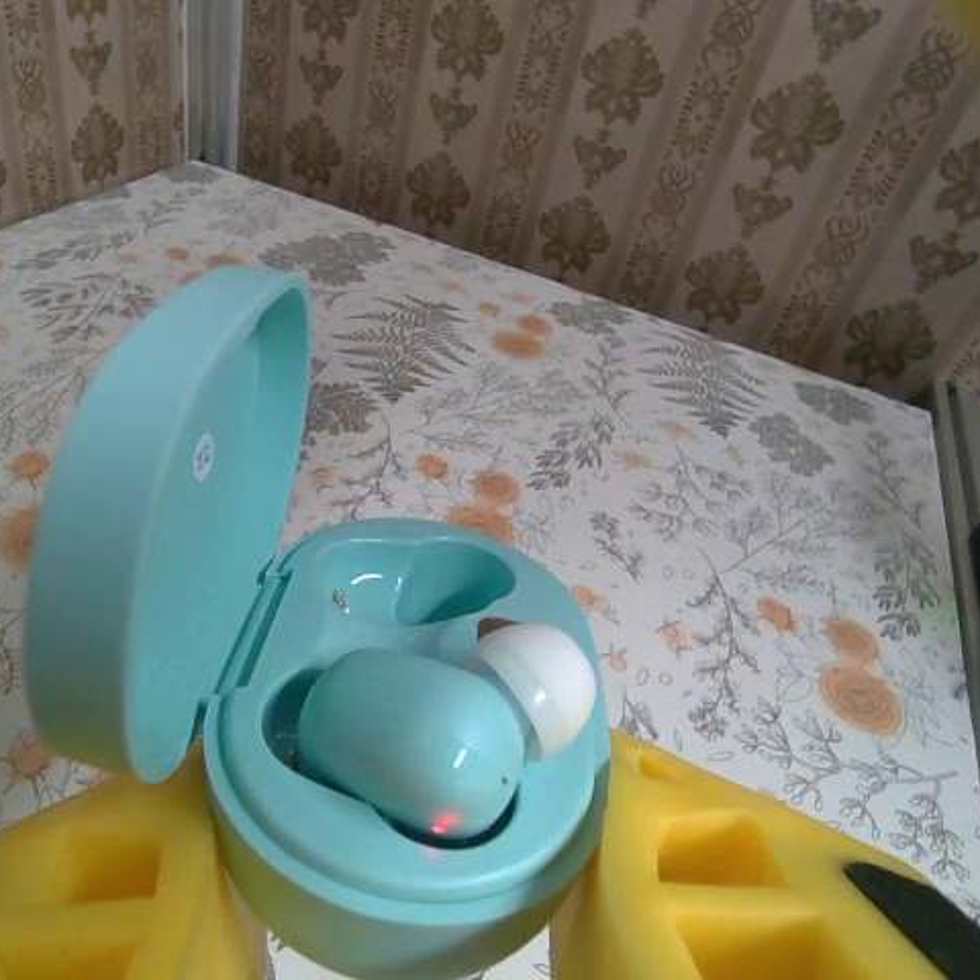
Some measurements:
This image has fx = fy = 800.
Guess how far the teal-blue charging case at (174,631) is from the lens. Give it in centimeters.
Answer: 7.3 centimeters
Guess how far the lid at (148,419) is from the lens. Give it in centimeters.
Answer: 5.5 centimeters
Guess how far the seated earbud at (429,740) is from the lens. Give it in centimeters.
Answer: 6.4 centimeters
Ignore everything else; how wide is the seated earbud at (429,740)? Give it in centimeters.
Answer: 1.5 centimeters
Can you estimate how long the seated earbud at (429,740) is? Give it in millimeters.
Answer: 27 millimeters
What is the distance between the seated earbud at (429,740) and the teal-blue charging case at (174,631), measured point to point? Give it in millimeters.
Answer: 26 millimeters
